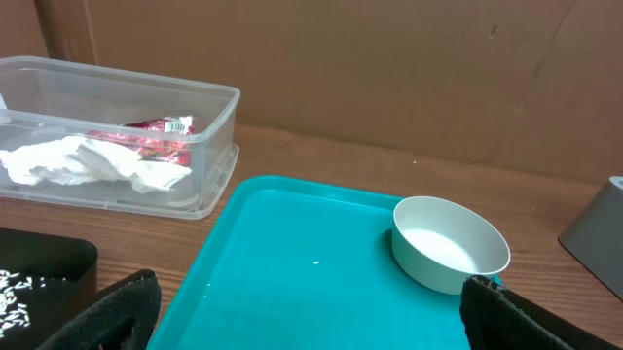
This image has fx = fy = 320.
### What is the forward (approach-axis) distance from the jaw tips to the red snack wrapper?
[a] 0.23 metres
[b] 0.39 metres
[a] 0.23 metres

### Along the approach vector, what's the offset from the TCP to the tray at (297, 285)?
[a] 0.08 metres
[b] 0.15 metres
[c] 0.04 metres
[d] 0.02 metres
[b] 0.15 metres

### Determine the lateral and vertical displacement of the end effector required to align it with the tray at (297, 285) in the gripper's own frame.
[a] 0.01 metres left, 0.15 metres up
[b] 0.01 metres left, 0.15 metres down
[b] 0.01 metres left, 0.15 metres down

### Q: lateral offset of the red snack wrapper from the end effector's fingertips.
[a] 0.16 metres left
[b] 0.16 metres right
[a] 0.16 metres left

